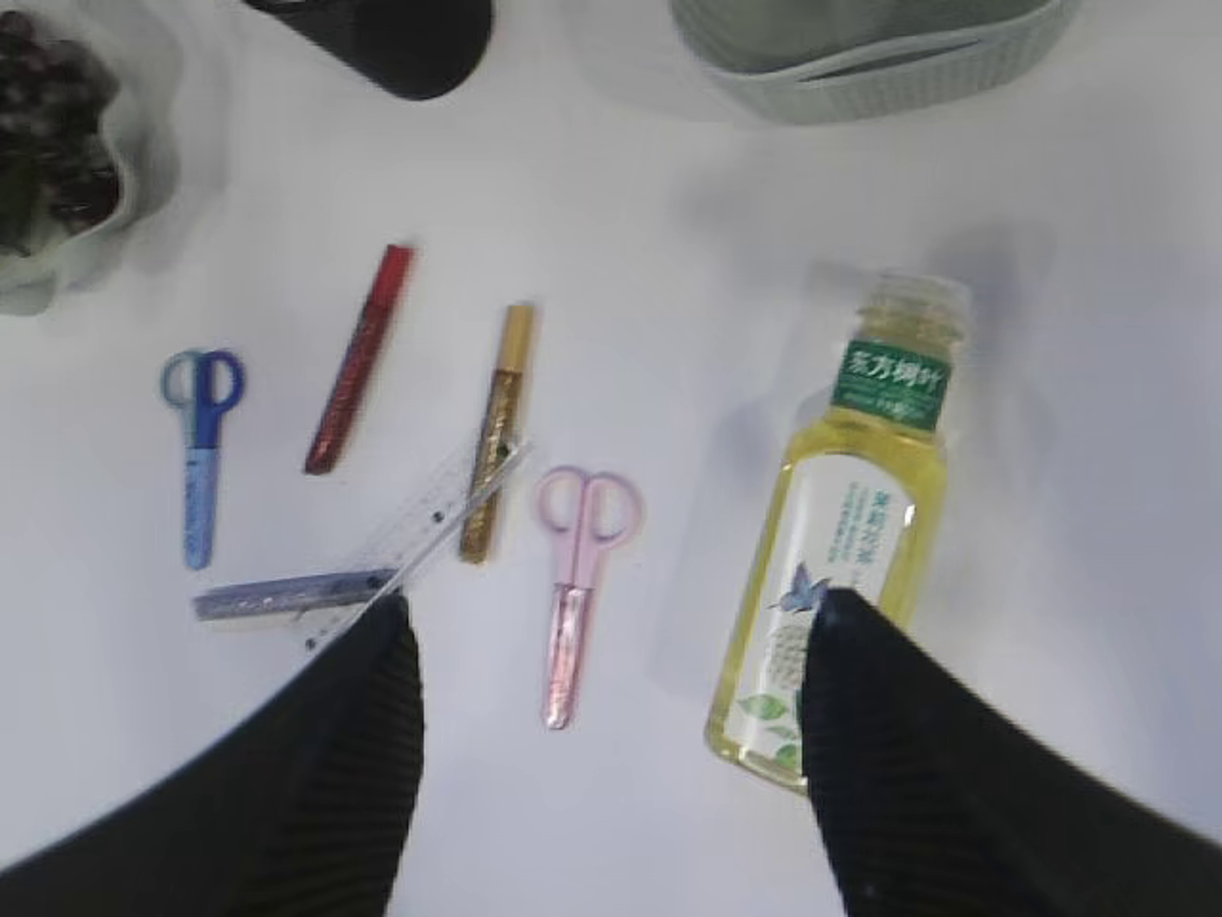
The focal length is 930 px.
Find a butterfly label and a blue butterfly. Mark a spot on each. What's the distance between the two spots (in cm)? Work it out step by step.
Butterfly label: at (846, 514), depth ≈ 34.5 cm
Blue butterfly: at (795, 600), depth ≈ 35.0 cm
Difference in the image plane ≈ 3.7 cm
Depth difference = 35.0 - 34.5 = 0.5 cm
Distance = sqrt(difference in the image plane^2 + depth difference^2) = sqrt(3.7^2 + 0.5^2) = 3.7 cm
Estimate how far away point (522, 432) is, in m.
0.46
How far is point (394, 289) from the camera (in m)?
0.48
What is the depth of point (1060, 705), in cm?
37.0
